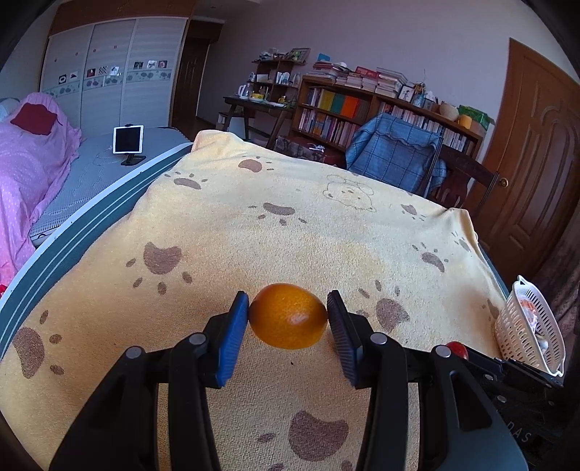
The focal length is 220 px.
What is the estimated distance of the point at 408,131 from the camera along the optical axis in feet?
3.474

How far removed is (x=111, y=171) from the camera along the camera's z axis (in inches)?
36.27

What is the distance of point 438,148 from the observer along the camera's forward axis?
940mm

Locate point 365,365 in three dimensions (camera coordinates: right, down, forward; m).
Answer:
(0.028, 0.046, 0.068)

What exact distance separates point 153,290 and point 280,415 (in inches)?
5.50

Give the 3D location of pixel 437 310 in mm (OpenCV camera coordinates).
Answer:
(179, 86, 214)

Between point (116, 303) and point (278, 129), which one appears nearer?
point (116, 303)

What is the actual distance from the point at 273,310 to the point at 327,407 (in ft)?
0.291

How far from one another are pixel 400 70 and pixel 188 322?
193.5 cm

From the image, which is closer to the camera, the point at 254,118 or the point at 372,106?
the point at 372,106

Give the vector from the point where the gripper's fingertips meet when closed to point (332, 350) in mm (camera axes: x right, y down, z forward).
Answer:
(36, 55, 30)

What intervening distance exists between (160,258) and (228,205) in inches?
4.42

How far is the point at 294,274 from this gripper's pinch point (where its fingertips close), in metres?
0.082

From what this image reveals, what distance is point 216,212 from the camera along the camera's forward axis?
0.253 metres

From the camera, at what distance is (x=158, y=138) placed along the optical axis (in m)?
1.509

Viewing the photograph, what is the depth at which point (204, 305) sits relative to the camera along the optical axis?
0.166m

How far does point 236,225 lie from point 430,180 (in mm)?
1223

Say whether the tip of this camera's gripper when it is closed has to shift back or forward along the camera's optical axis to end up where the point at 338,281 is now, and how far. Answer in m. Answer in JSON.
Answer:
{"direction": "forward", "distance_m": 0.087}

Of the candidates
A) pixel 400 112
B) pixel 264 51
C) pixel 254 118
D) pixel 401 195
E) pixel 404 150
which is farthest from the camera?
pixel 254 118

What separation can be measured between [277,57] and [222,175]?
2579 millimetres

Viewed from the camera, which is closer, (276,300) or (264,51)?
(276,300)

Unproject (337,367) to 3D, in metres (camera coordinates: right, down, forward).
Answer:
(0.038, 0.099, 0.150)

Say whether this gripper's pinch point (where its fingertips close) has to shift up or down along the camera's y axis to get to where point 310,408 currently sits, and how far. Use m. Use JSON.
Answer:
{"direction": "down", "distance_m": 0.082}

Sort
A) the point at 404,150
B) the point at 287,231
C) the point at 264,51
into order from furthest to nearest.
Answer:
the point at 264,51
the point at 404,150
the point at 287,231

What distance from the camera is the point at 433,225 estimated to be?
38.3cm

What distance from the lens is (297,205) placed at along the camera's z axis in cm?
31.1

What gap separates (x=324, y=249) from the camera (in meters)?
0.244
